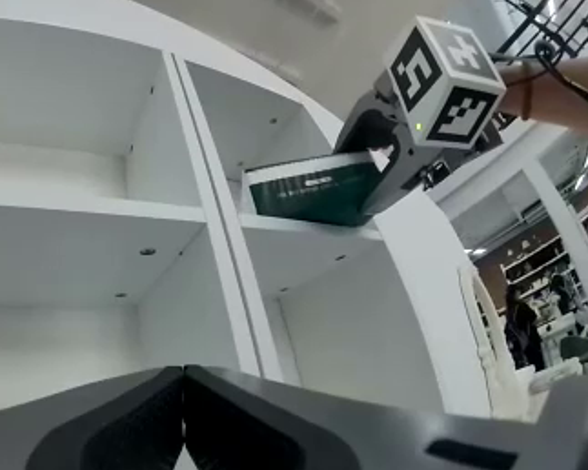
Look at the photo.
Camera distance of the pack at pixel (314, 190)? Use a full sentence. From where the picture was taken, the pack at pixel (314, 190) is about 0.318 meters away.
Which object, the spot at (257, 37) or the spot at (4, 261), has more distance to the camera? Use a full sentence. For the spot at (257, 37) versus the spot at (4, 261), the deeper object is the spot at (257, 37).
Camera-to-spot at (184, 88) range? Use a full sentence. The z-distance from the camera to the spot at (184, 88) is 0.308 meters.
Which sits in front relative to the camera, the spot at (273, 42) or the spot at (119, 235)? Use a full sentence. In this photo, of the spot at (273, 42) and the spot at (119, 235), the one closer to the camera is the spot at (119, 235).
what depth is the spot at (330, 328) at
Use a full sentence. The camera is separated from the spot at (330, 328) by 0.469 meters.
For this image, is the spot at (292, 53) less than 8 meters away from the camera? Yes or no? yes
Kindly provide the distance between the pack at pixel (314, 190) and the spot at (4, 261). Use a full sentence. The estimated distance from the spot at (4, 261) to the pack at pixel (314, 190) is 0.322 meters.
